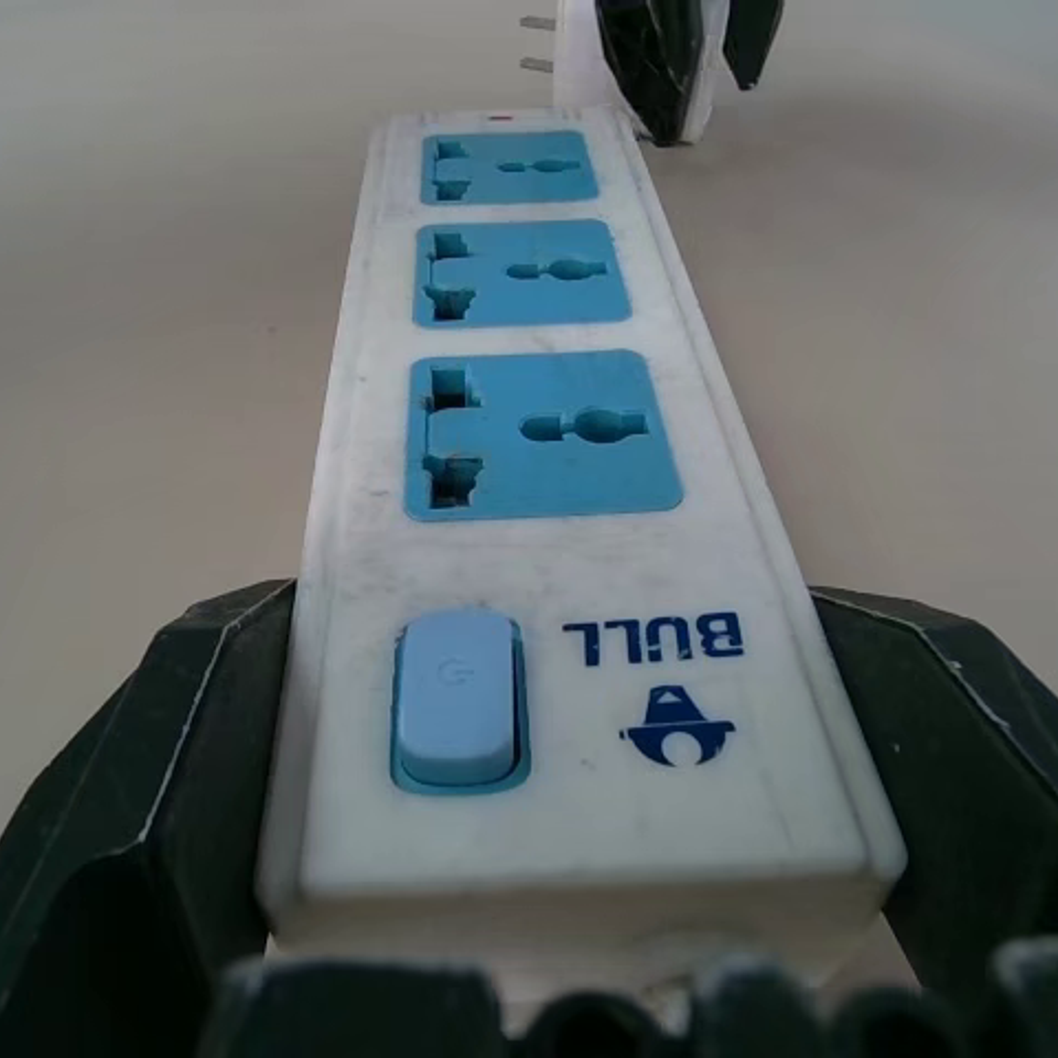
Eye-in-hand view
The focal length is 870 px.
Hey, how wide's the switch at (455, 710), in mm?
10 millimetres
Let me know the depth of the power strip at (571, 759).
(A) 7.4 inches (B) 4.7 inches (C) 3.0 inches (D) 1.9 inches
C
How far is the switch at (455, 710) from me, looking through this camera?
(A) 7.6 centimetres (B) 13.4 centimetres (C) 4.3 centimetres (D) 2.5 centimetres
A
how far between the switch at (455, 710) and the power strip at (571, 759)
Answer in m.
0.011 metres
